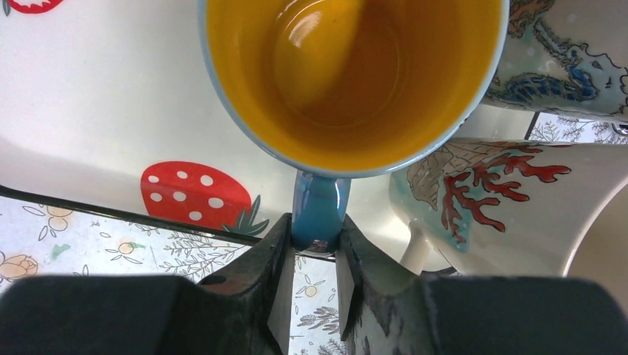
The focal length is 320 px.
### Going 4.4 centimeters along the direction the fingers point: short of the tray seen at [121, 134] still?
yes

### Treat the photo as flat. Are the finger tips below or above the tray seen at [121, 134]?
The finger tips appear below the tray seen at [121, 134] in the photo.

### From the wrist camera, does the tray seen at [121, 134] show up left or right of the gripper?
Left, that's it.

